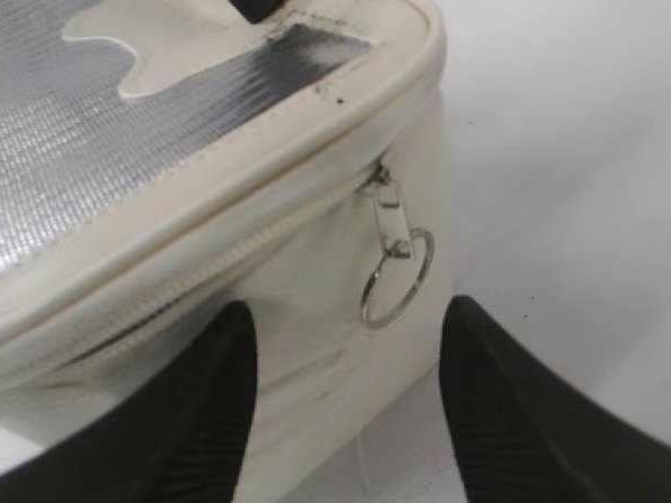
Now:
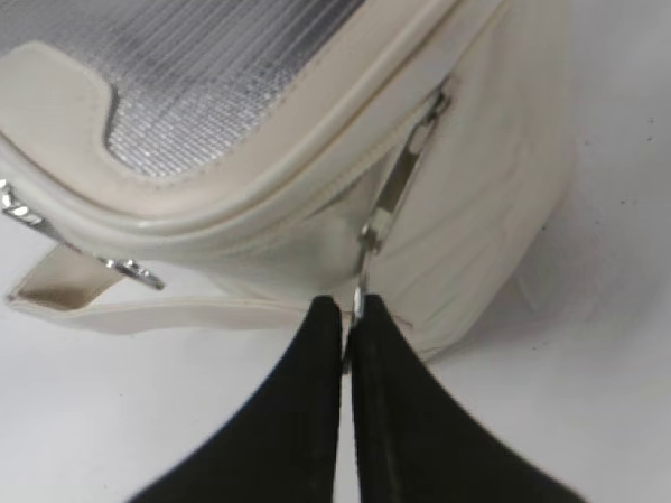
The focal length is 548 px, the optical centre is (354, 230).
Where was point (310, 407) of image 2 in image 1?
on the gripper
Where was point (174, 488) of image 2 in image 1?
on the gripper
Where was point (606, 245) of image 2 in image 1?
hidden
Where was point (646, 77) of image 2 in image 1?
[557, 263]
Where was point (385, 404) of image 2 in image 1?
on the gripper
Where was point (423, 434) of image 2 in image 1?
on the gripper
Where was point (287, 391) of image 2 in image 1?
on the gripper
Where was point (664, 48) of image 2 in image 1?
[579, 238]
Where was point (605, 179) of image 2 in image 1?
hidden
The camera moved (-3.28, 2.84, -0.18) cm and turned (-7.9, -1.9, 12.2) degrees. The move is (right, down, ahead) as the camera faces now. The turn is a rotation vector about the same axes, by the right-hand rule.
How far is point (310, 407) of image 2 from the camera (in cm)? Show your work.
In image 1: it moves with the camera, so can't triangulate
Estimated depth ~ 7.8 cm
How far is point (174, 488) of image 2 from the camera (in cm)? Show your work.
In image 1: it moves with the camera, so can't triangulate
Estimated depth ~ 6.0 cm
